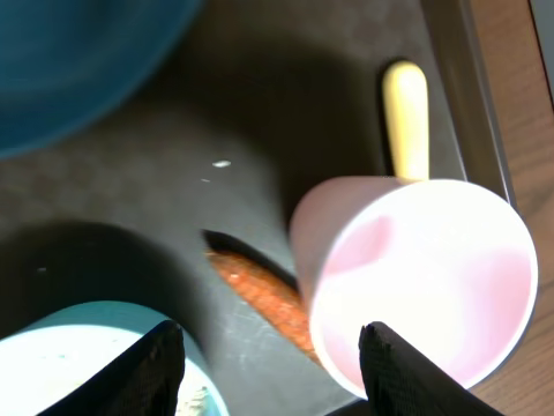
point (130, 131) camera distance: 17 cm
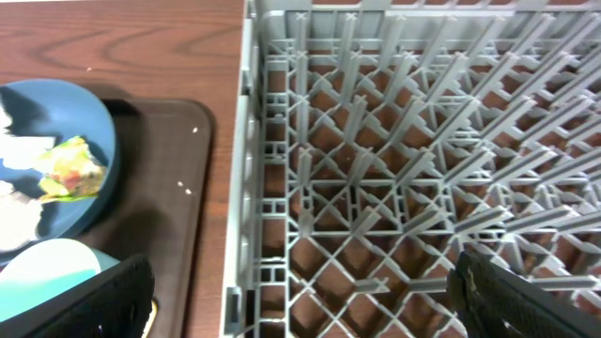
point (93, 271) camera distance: 25 cm
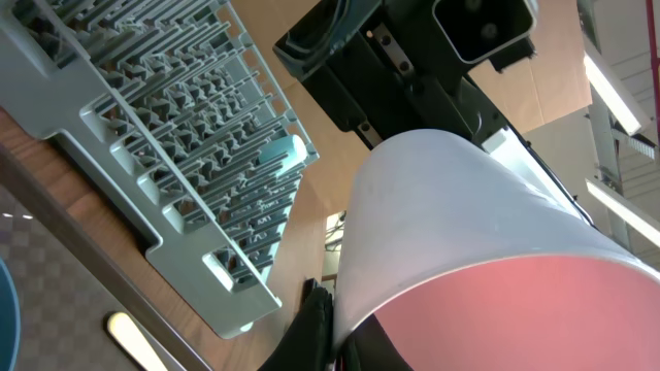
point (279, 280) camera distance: 64 cm
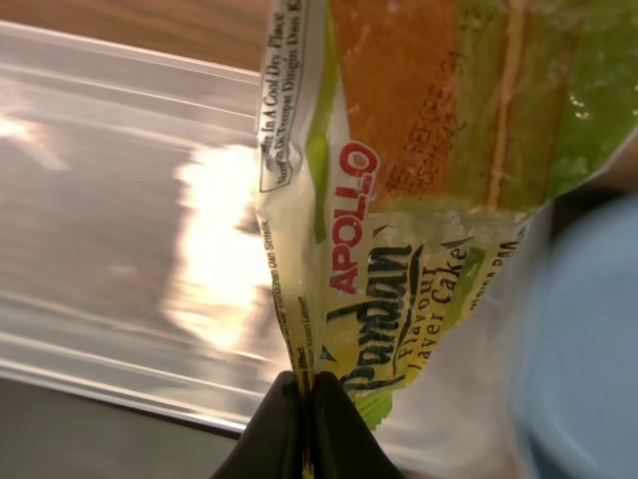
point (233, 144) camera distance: 27 cm
